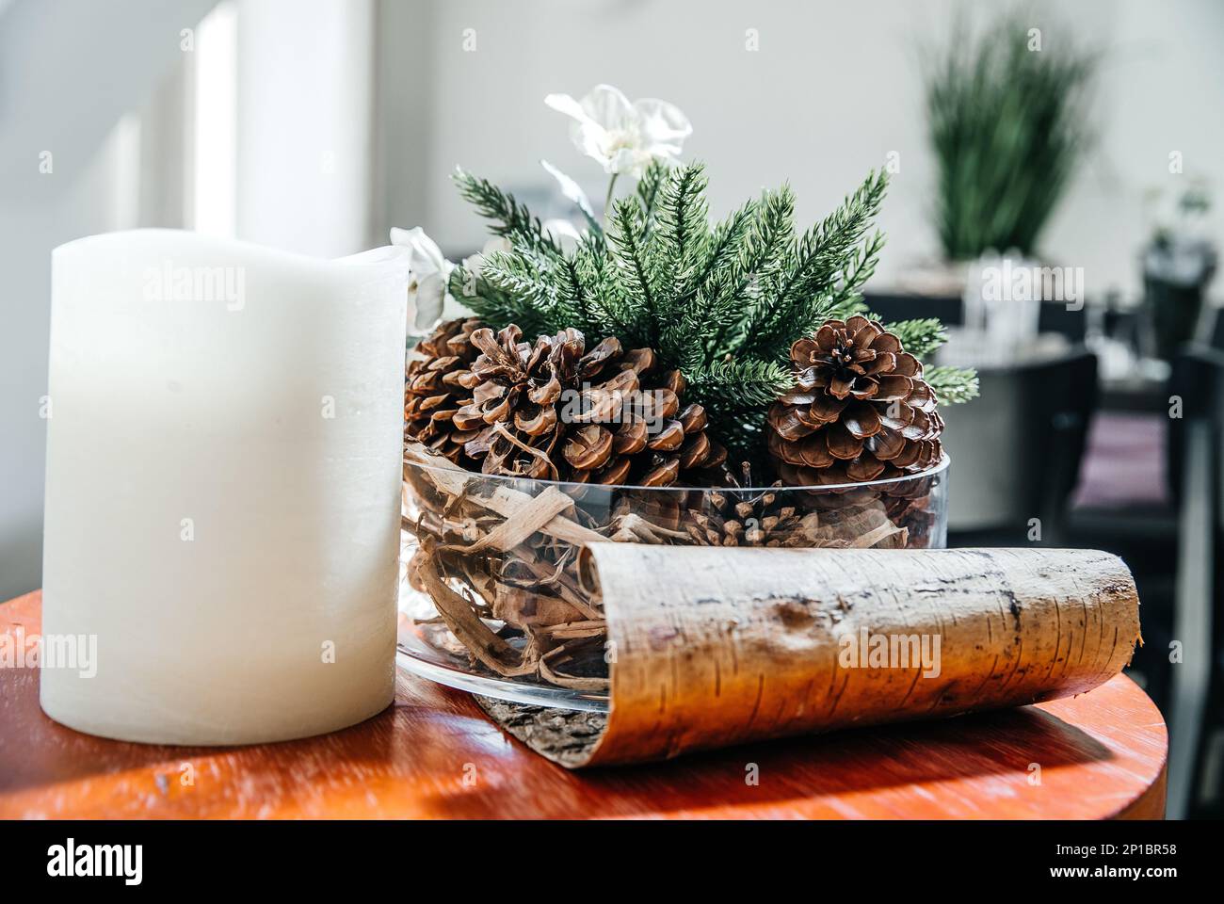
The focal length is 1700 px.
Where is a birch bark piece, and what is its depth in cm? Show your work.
Pixel: (814, 636)
Endpoints: (486, 704), (1137, 606)
Apparent size = sqrt((1137 - 486)^2 + (704 - 606)^2) = 658 px
Actual size: about 19.1 cm
Depth = focal length * actual size / apparent size = 1700 * 19.1 / 658 = 49.3 cm
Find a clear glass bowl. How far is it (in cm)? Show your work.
Pixel: (545, 583)
Endpoints: (403, 603), (946, 490)
Apparent size = sqrt((946 - 403)^2 + (603 - 490)^2) = 555 px
Actual size: about 17.0 cm
Depth = focal length * actual size / apparent size = 1700 * 17.0 / 555 = 52.1 cm
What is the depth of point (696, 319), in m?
0.54
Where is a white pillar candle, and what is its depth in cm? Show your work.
Pixel: (221, 488)
Endpoints: (215, 741), (229, 241)
Apparent size = sqrt((229 - 215)^2 + (741 - 241)^2) = 500 px
Actual size: about 14.2 cm
Depth = focal length * actual size / apparent size = 1700 * 14.2 / 500 = 48.3 cm
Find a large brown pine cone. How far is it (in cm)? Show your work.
Pixel: (580, 413)
Endpoints: (473, 391), (725, 450)
Apparent size = sqrt((725 - 473)^2 + (450 - 391)^2) = 259 px
Actual size: about 8.1 cm
Depth = focal length * actual size / apparent size = 1700 * 8.1 / 259 = 53.2 cm
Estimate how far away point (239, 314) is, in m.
0.47
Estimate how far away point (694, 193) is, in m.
0.53
